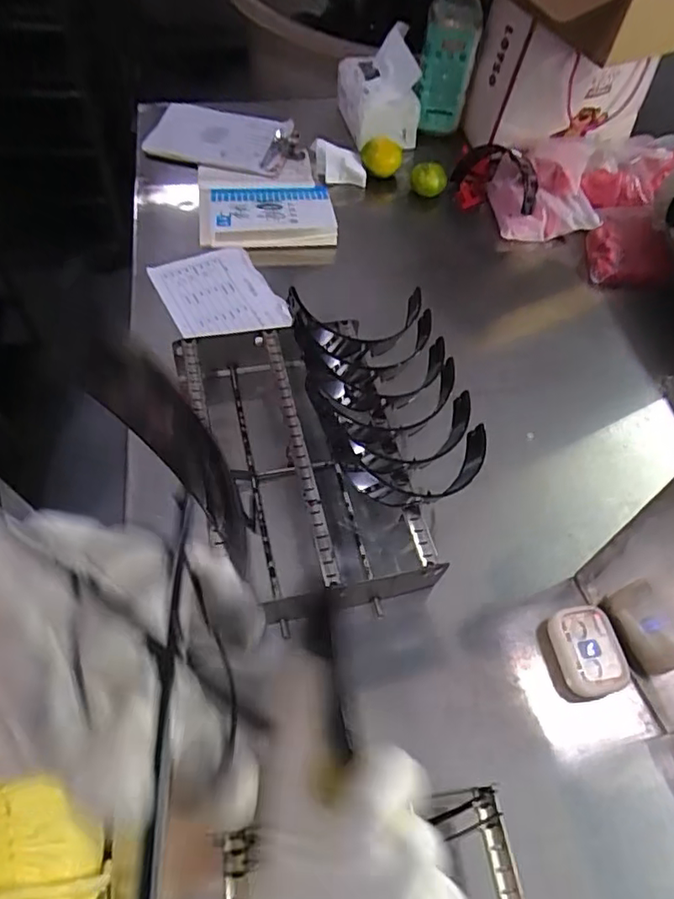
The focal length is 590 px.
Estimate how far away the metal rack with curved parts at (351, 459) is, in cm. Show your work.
Edge pixels: (290, 288), (429, 587)
Actual size: about 33.2 cm
Size in the image = sqrt((429 - 290)^2 + (587 - 288)^2) = 330 px
Depth = focal length * actual size / size in the image = 590 * 33.2 / 330 = 59.4 cm
